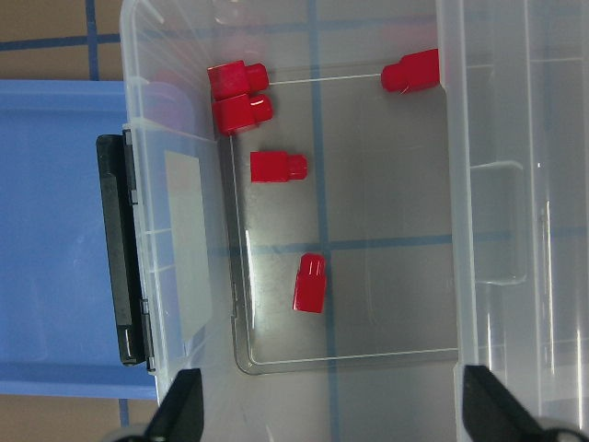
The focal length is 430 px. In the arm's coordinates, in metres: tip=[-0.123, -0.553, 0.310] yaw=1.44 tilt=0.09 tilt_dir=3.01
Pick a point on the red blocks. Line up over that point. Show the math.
Red blocks: pixel (309, 282)
Spot straight below the gripper: (311, 272)
Error right in the picture ~ -0.003 m
Error up in the picture ~ -0.009 m
Picture right, in the arm's axes = (cos(yaw), sin(yaw)) = (cos(1.44), sin(1.44)) = (0.130, 0.991)
Picture up, in the arm's axes = (-sin(yaw), cos(yaw)) = (-0.991, 0.130)
Move = error right * picture right + error up * picture up = -0.003 * (0.130, 0.991) + (-0.009) * (-0.991, 0.130) = (0.009, -0.004) m
New position = tip + move = (-0.123, -0.553) + (0.009, -0.004) = (-0.114, -0.557) m
Distance to move = sqrt(0.009**2 + (-0.004)**2) = 0.010 m
Lined up to begin with (within 0.02 m)? 0.010 < 0.02, so yes
